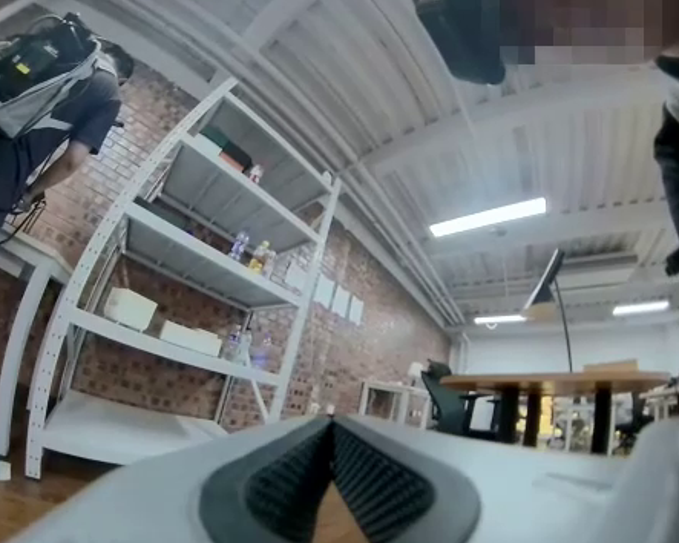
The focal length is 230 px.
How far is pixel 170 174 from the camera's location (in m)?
1.009

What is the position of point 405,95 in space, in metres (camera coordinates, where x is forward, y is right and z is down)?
(1.757, 0.579, -1.504)

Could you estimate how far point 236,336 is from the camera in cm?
113.9

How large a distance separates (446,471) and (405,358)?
11.104 ft

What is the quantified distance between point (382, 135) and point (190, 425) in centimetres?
272.8

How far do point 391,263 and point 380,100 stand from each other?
1.964m

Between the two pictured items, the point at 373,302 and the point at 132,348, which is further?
the point at 373,302

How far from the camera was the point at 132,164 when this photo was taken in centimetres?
103.6

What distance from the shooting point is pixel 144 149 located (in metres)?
1.099

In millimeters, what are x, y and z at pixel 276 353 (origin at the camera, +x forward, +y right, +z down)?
(1608, -466, 610)

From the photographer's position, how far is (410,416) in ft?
8.893

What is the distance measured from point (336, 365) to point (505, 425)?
1.578 metres

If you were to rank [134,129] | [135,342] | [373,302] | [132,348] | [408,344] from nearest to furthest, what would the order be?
[135,342] < [132,348] < [134,129] < [373,302] < [408,344]

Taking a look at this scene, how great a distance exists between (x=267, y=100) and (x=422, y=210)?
82.11 inches

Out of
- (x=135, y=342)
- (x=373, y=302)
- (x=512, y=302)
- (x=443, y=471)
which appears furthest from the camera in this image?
(x=512, y=302)

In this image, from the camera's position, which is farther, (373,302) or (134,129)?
(373,302)

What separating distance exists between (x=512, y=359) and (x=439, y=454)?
5.242 metres

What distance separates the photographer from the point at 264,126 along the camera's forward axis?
1126 mm

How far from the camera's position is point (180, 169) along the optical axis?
97.6 centimetres

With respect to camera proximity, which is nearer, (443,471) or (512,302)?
(443,471)

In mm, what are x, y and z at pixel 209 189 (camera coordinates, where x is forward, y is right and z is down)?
(1098, -675, -452)

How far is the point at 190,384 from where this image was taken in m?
1.083

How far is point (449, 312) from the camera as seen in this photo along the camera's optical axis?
4242 millimetres
